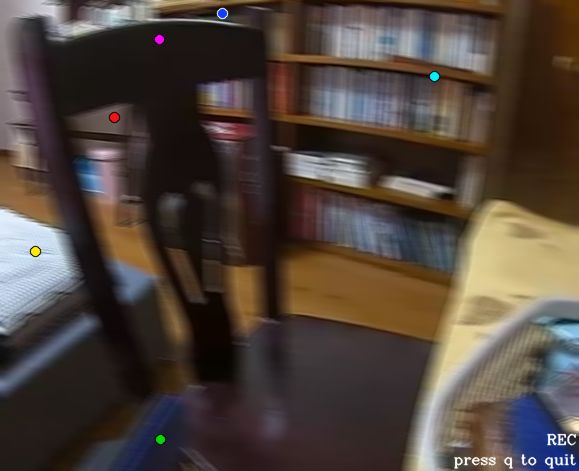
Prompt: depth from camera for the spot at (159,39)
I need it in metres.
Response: Estimated at 0.49 meters.

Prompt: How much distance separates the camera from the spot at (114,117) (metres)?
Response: I'd say 2.51 meters.

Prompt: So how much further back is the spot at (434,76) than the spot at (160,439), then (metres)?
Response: 1.40 meters farther.

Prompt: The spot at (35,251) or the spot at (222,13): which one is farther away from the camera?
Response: It's the spot at (222,13).

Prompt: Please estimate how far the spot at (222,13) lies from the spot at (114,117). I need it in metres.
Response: Roughly 1.04 meters.

